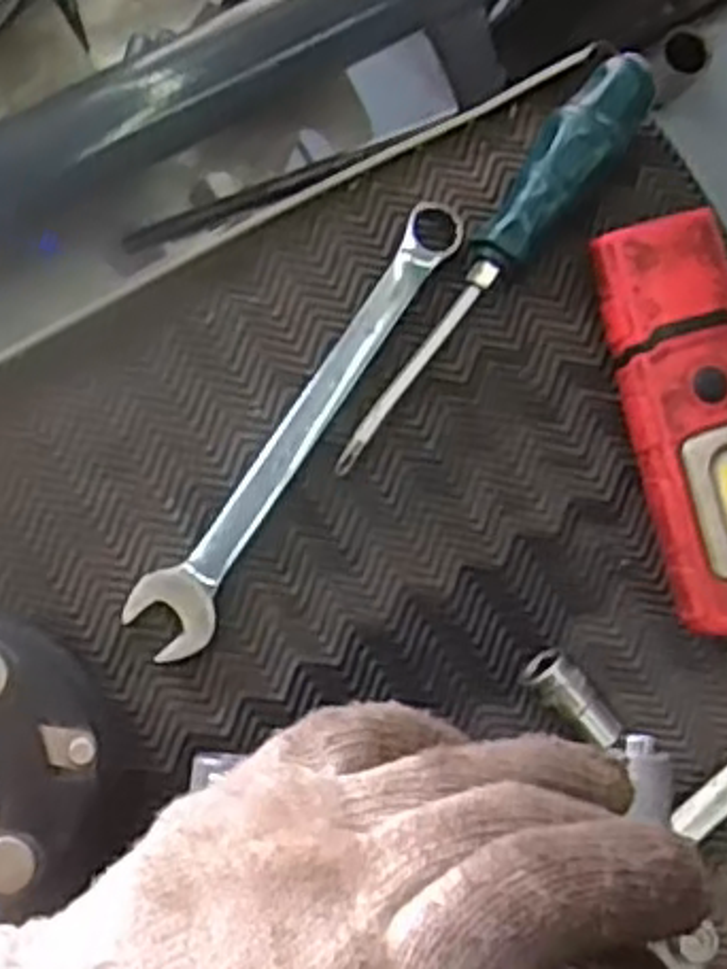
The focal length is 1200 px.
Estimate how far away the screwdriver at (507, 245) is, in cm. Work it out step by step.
Edge pixels: (653, 74), (336, 465)
Real span across the line of sight: about 19.1 cm
Span in pixels = sqrt((653 - 336)^2 + (465 - 74)^2) = 503 px
Depth = focal length * real span / span in pixels = 1200 * 19.1 / 503 = 45.6 cm
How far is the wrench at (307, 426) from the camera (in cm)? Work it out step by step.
Edge pixels: (439, 203), (153, 661)
Real span across the line of sight: about 20.5 cm
Span in pixels = sqrt((439 - 153)^2 + (661 - 203)^2) = 540 px
Depth = focal length * real span / span in pixels = 1200 * 20.5 / 540 = 45.6 cm
